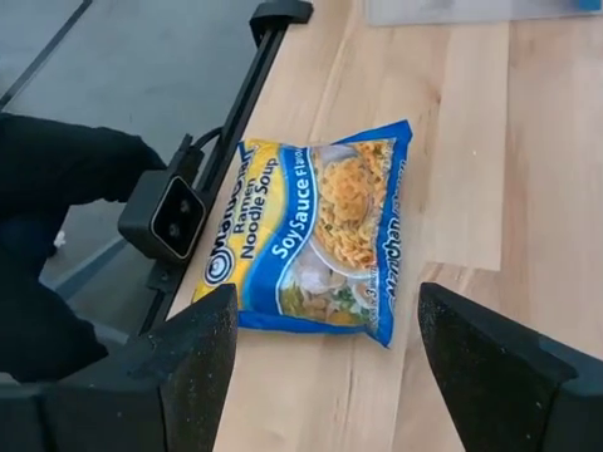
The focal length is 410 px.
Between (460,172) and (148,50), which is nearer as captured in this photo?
(460,172)

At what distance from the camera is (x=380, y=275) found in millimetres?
218

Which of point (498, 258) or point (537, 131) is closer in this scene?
point (498, 258)

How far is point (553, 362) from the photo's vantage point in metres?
0.065

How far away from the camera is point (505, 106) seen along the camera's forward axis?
0.968 ft

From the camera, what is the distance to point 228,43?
69.76 inches

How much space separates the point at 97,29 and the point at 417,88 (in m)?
2.250

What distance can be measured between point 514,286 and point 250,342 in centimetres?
15.4

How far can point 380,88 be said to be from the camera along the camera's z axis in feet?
1.072

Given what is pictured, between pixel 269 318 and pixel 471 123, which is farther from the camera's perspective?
pixel 471 123

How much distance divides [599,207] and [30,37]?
8.807 feet

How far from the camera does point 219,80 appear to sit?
64.87 inches

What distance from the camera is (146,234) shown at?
23.7cm

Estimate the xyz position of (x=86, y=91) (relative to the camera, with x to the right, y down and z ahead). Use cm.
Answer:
(-96.2, -60.3, 179.0)

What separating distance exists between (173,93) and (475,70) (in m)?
1.554

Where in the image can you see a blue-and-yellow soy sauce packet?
[320, 236]

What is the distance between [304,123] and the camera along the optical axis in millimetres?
323

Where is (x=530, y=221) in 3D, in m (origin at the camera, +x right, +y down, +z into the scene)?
(0.139, -0.003, 0.246)
